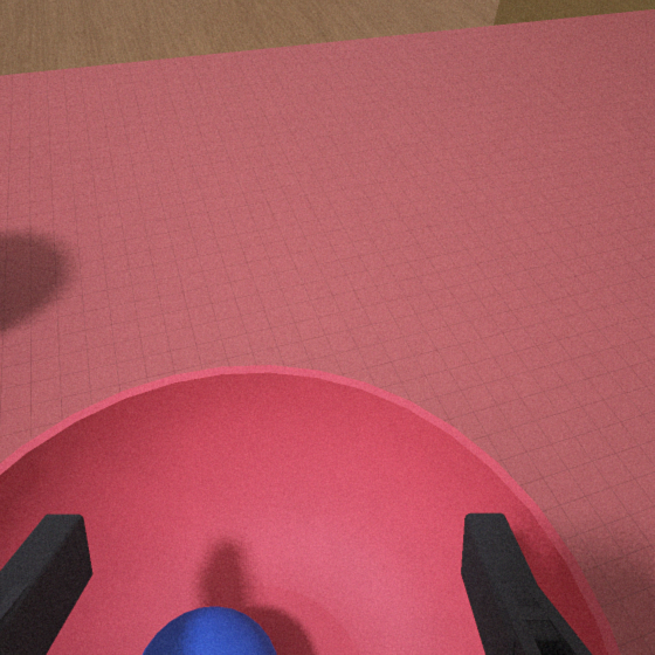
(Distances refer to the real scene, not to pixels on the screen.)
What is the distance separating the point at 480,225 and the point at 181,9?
2231 mm

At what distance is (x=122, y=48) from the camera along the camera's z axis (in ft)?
6.17

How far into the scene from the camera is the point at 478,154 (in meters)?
0.37

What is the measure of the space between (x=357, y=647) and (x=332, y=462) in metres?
0.06

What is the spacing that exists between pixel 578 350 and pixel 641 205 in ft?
0.45

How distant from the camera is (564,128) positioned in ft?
1.29

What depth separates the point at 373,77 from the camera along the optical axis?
1.412 ft

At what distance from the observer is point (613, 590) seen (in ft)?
0.63

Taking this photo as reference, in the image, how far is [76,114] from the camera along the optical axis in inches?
14.83

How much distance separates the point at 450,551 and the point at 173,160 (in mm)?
280

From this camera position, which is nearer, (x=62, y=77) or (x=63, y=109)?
(x=63, y=109)

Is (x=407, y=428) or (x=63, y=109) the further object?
(x=63, y=109)

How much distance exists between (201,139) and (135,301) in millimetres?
146

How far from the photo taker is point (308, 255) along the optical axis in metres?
0.30

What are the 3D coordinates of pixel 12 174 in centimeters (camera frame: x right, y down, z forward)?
(-18.8, -9.1, 33.0)

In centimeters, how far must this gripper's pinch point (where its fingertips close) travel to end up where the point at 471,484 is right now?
7.0

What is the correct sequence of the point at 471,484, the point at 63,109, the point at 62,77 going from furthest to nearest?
1. the point at 62,77
2. the point at 63,109
3. the point at 471,484

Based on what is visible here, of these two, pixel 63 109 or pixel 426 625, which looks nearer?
pixel 426 625

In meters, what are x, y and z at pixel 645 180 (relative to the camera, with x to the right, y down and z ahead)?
(0.204, -0.094, 0.356)

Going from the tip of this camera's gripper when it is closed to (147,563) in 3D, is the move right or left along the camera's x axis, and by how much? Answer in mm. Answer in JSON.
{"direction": "left", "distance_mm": 47}

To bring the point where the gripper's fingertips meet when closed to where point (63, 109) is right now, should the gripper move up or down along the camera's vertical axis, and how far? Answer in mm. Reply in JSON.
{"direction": "up", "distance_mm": 200}

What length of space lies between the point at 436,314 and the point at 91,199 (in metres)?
0.21

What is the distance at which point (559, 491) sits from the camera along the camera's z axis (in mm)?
215

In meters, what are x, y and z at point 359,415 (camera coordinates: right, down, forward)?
(0.011, 0.029, 0.183)

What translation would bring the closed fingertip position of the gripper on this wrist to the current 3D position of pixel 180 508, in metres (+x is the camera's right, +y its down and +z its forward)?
(-0.038, 0.012, 0.061)

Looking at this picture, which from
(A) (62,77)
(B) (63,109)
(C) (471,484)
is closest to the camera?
(C) (471,484)

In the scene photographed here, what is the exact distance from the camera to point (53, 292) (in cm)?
27.0
